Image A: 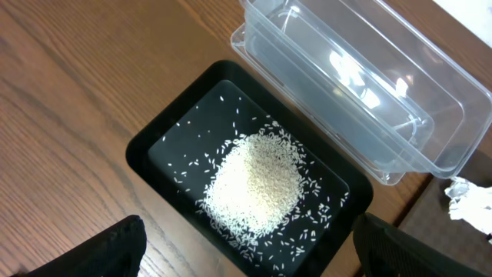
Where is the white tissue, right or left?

Right.

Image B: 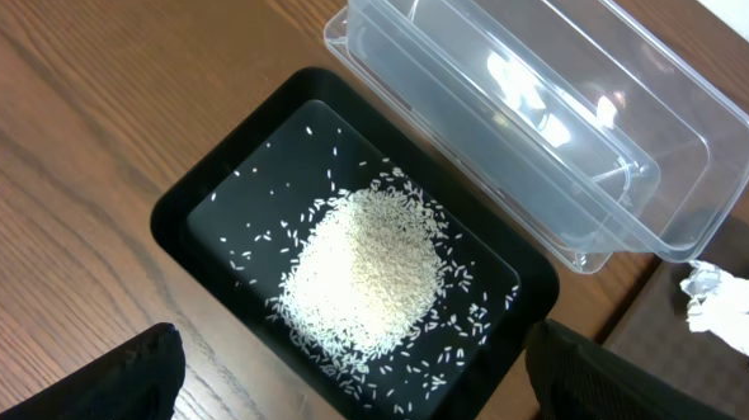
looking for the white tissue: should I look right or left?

Right.

